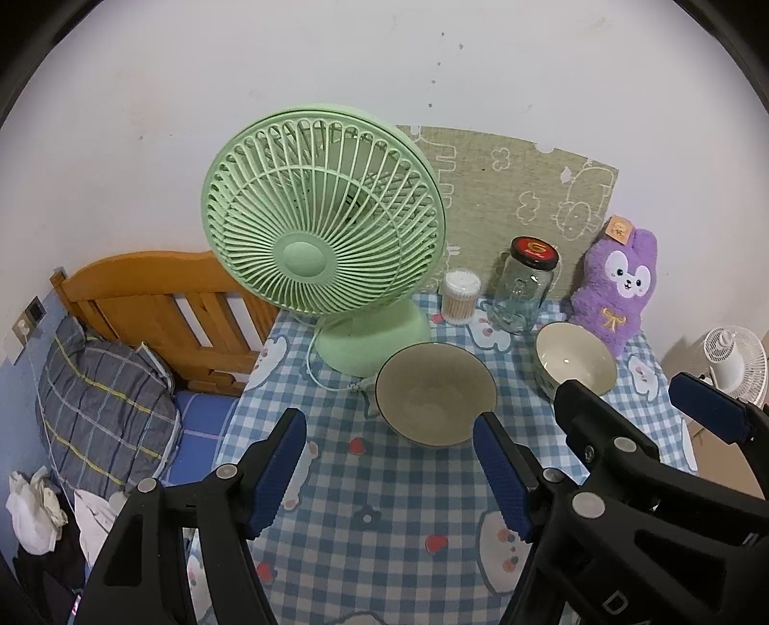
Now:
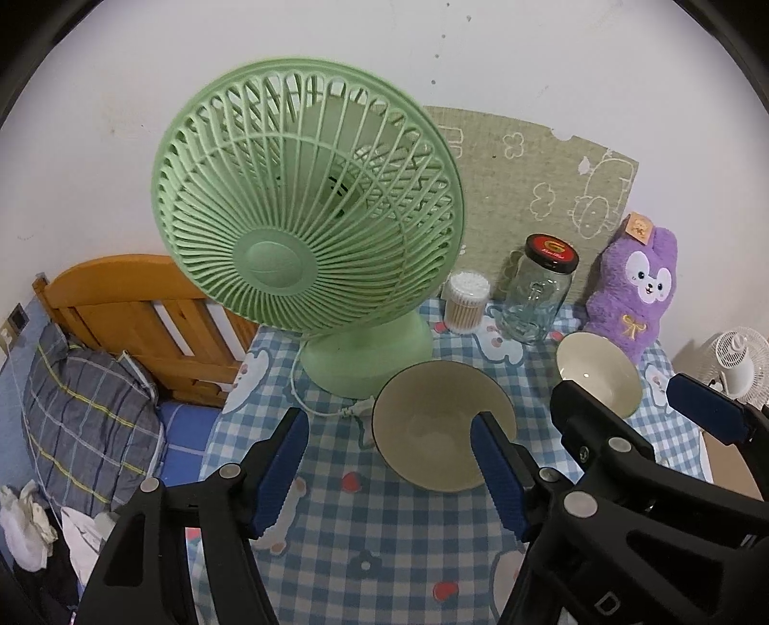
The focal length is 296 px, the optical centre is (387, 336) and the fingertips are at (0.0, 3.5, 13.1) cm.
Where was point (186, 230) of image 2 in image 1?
[235, 231]
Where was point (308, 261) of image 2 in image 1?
[330, 257]
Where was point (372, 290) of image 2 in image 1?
[377, 280]
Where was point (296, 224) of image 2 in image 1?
[323, 230]
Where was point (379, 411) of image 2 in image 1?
[381, 385]
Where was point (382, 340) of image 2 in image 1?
[385, 327]
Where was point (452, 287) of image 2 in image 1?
[447, 283]
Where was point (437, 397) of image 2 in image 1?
[431, 374]
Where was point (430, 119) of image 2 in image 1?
[419, 153]
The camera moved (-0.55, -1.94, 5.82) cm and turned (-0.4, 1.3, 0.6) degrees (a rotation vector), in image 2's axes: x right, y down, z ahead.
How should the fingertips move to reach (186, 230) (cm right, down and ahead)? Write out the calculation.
Match in image 1: (235, 231)
Lens distortion: too large to triangulate
Depth ≈ 13.6 cm
Right of the camera ≈ -11.8 cm
Down from the camera ≈ -6.2 cm
From the fingertips = (right, down, depth) − fingertips = (-11.8, -6.2, 13.6) − (0.0, 3.5, 13.1) = (-11.8, -9.7, 0.5) cm
Between the fingers? no
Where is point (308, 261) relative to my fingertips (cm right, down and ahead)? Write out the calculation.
Match in image 1: (330, 257)
Lens distortion: small
Without the rotation = (330, 257) rotated by (0.4, -1.3, -0.6) degrees = (322, 255)
Shift in x = 322 − 308 = 14 px
Pixels from centre = 322 − 387 = -65 px
Depth = (focal length × move right − pixels from centre × move ahead) ÷ shift = (296 × (-0.55) − (-65) × 5.82) ÷ 14 = (-162.8 − (-378.3)) ÷ 14 = 215.5 ÷ 14 = 15.4 cm
Right of the camera ≈ -4.3 cm
Down from the camera ≈ -4.1 cm
From the fingertips = (right, down, depth) − fingertips = (-4.3, -4.1, 15.4) − (0.0, 3.5, 13.1) = (-4.3, -7.6, 2.3) cm
Between the fingers? no
